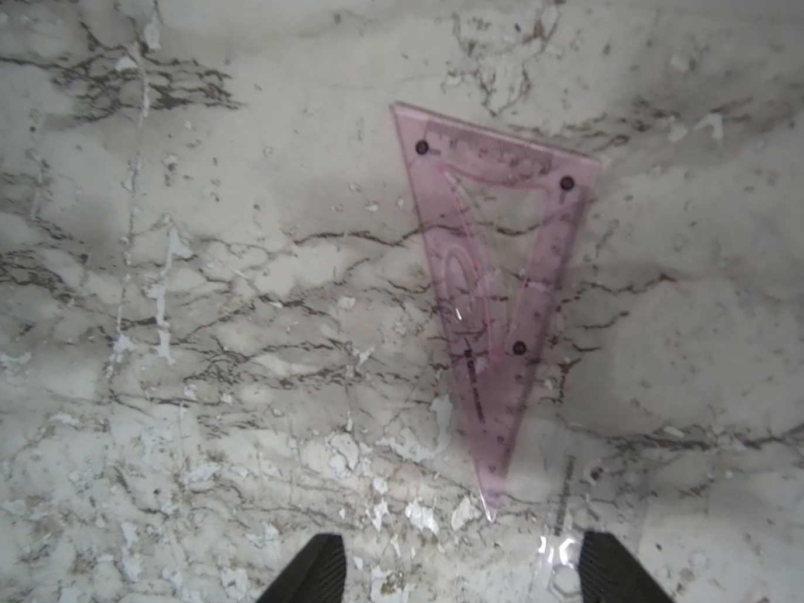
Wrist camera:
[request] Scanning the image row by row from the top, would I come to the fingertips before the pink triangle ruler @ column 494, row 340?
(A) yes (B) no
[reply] B
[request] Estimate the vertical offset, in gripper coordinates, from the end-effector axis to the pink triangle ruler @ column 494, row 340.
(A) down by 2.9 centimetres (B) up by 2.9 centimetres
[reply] B
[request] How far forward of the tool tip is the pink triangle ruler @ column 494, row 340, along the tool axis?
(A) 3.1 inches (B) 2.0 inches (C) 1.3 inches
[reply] B
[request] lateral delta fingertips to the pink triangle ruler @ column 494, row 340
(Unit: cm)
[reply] right by 1.3 centimetres
